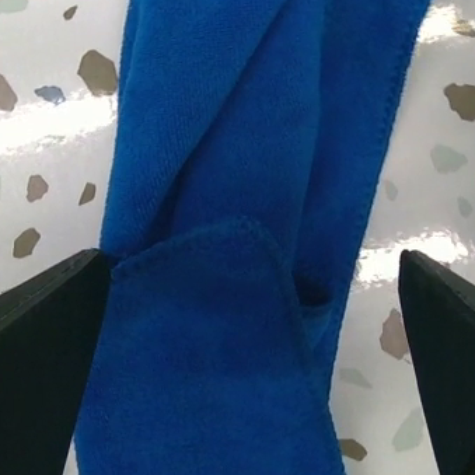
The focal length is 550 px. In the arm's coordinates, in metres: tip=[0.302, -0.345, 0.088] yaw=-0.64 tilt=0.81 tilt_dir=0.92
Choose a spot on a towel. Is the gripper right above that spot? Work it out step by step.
Towel: at (244, 114)
Spot straight below the gripper: (252, 250)
Offset right in the picture ≈ -0.004 m
Offset up in the picture ≈ 0.043 m
Picture right, in the arm's axes = (cos(yaw), sin(yaw)) = (cos(-0.64), sin(-0.64)) = (0.802, -0.597)
Picture up, in the arm's axes = (-sin(yaw), cos(yaw)) = (0.597, 0.802)
Move = offset right · picture right + offset up · picture up = -0.004 · (0.802, -0.597) + 0.043 · (0.597, 0.802) = (0.022, 0.037) m
Goal = tip + move = (0.302, -0.345) + (0.022, 0.037) = (0.324, -0.308) m
Distance to move = √(0.022² + 0.037²) = 0.043 m
Lined up (within 0.02 m)? 0.043 ≥ 0.02, so no
